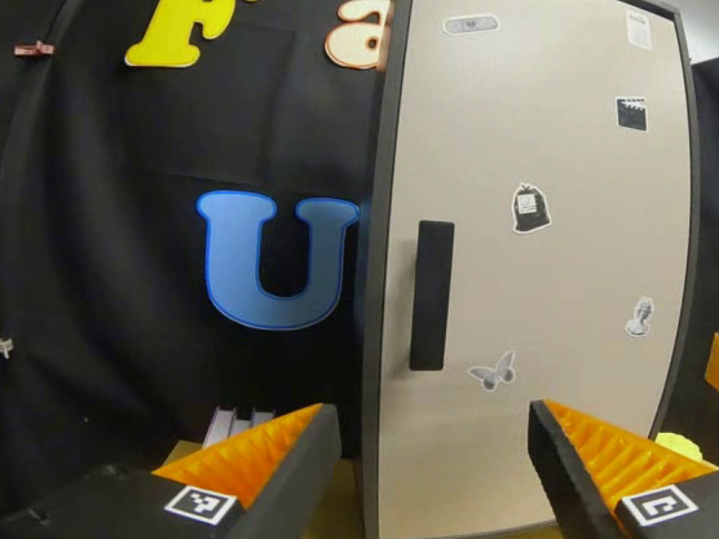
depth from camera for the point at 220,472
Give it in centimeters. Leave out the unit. 10.9
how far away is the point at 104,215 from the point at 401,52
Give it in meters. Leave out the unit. 0.736
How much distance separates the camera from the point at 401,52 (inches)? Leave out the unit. 13.8
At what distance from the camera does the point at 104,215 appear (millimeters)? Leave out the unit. 766
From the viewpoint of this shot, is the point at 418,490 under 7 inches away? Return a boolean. False
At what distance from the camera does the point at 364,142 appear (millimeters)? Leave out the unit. 841
